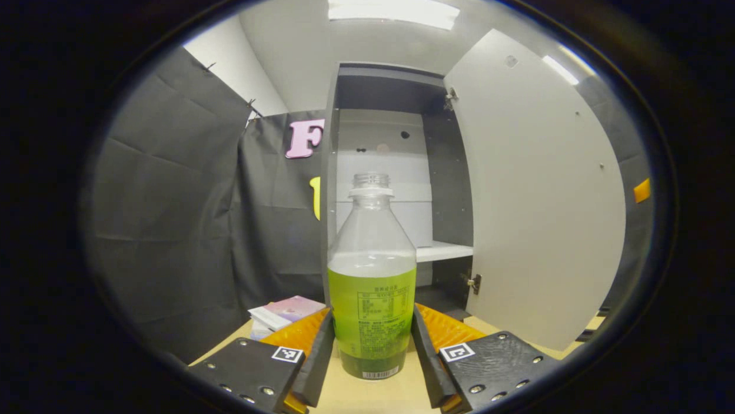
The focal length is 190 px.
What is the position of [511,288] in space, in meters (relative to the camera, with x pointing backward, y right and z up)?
(-0.273, 0.303, -0.195)

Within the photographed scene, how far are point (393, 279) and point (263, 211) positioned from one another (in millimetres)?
1053

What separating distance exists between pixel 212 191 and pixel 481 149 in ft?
4.044

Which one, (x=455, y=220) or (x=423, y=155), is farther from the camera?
(x=423, y=155)

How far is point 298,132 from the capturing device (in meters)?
1.197

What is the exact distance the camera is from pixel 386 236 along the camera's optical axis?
11.8cm

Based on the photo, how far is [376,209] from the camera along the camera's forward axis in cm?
12.7

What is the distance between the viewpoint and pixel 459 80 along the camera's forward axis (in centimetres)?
41.1

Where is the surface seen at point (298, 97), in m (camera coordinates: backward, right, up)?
(-2.601, -1.201, 2.173)

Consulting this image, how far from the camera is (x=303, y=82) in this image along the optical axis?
2216 millimetres

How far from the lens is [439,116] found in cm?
59.7

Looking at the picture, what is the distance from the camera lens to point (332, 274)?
0.373 feet

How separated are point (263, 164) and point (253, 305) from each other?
1026 mm

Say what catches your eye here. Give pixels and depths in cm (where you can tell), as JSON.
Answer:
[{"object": "white shelf", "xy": [441, 251], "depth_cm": 44.7}, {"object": "light wooden table", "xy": [368, 398]}, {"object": "bottle", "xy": [372, 289], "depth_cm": 10.0}]

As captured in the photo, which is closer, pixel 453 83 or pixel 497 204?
pixel 497 204

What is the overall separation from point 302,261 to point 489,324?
35.88 inches

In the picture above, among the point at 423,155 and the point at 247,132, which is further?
the point at 247,132

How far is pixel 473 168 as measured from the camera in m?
0.437
